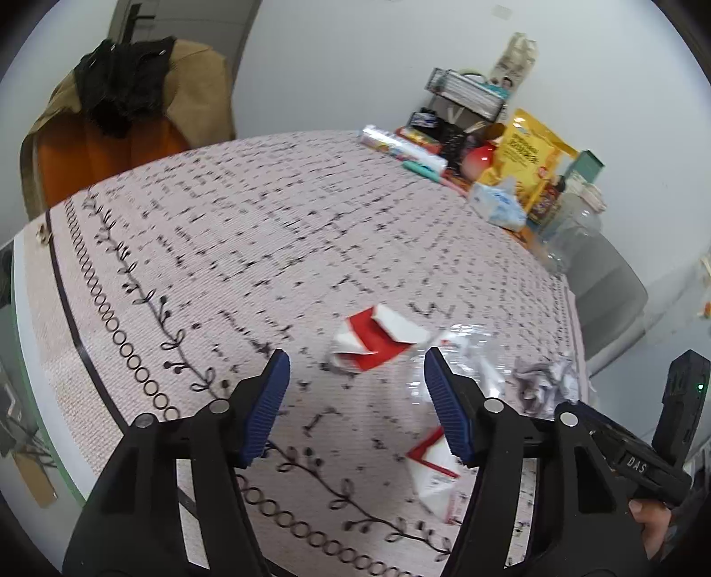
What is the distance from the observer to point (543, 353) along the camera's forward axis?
293 millimetres

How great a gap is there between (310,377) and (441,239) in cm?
28.5

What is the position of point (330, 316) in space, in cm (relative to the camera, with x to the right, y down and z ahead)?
(-1.9, 2.5, 21.3)

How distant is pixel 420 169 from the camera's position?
53.7 centimetres

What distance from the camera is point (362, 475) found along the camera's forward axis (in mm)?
137

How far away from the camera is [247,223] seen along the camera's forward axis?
0.250 m

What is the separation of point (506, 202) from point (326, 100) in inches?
39.53

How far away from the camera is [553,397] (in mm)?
184

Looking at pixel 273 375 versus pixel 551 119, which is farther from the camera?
pixel 551 119

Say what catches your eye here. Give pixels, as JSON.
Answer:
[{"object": "clear bottle", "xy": [462, 360]}]

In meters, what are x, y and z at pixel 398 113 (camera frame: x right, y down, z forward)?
(0.179, -0.696, 0.951)

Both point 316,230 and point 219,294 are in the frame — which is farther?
point 316,230

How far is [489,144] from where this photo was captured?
0.634 m

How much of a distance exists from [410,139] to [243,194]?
0.449 m

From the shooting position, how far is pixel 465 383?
0.284 feet

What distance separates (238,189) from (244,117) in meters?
1.522

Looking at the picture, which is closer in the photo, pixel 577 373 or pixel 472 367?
pixel 472 367

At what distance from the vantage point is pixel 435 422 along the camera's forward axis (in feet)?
0.590
